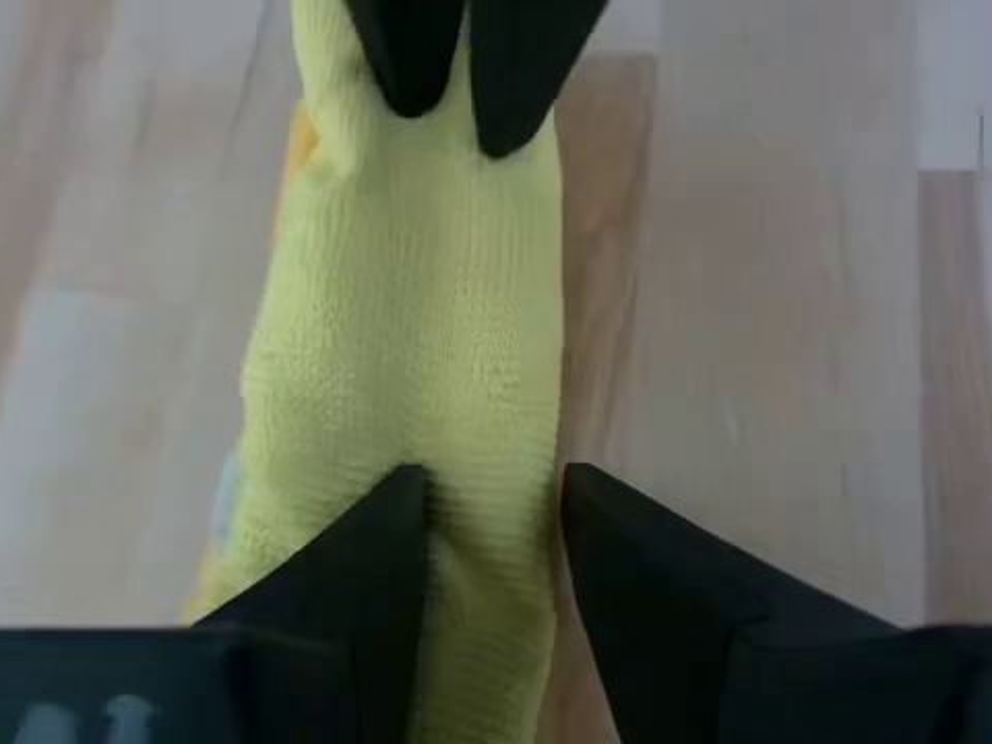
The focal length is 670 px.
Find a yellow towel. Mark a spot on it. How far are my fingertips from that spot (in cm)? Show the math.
Where the fingertips would meet: at (489, 495), depth ~ 11.0 cm
Yellow towel: at (401, 373), depth ~ 10.2 cm
Ahead = object depth - fingertip depth = 10.2 - 11.0 = -0.8 cm
Right of the fingertips ~ -1.4 cm
Down from the fingertips ~ -2.0 cm
Distance = sqrt(ahead**2 + right**2 + down**2) = sqrt((-0.8)**2 + (-1.4)**2 + (-2.0)**2) = 2.6 cm
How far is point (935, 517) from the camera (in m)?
0.100
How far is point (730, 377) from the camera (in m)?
0.113
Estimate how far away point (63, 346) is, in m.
0.151
